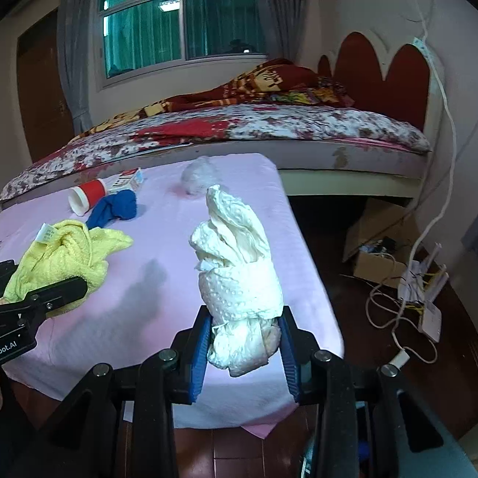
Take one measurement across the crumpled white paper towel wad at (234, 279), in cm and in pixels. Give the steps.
Real size ≈ 3.7 cm
Endpoints: (198, 285), (276, 273)
Size in the image = √((276 - 198)² + (285 - 273)²) = 79 px
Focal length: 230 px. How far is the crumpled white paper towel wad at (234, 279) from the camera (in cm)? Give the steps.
Distance = focal length × real size / size in the image = 230 × 3.7 / 79 = 10.8 cm
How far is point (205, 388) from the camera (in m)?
0.18
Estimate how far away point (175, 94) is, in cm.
155.2
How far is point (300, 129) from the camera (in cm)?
58.4
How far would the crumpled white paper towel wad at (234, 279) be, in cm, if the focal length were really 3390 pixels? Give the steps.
Distance = focal length × real size / size in the image = 3390 × 3.7 / 79 = 158.8 cm
